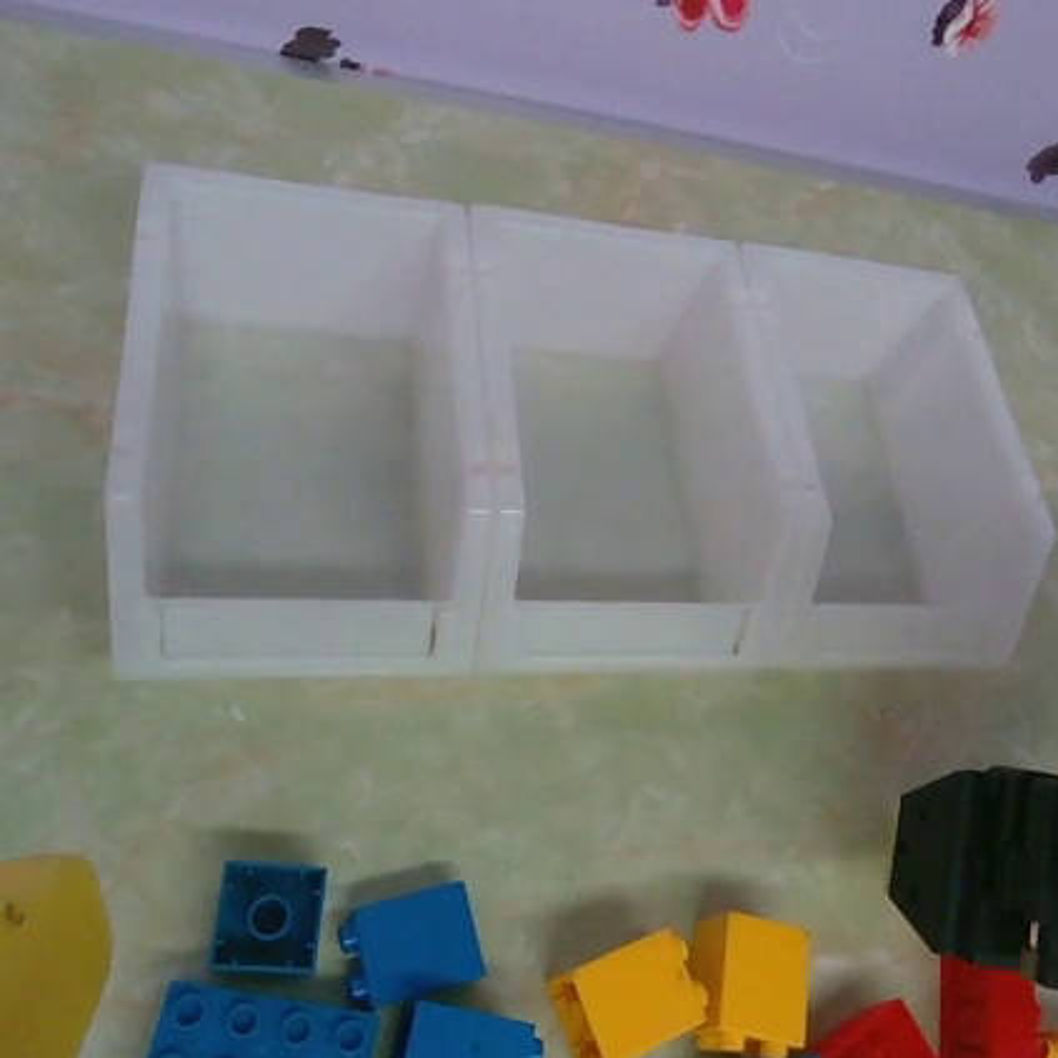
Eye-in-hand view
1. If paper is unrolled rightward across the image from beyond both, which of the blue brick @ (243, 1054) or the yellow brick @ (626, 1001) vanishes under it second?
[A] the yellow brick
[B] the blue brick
A
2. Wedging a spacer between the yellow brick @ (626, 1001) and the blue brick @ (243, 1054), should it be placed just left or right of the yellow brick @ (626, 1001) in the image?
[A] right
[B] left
B
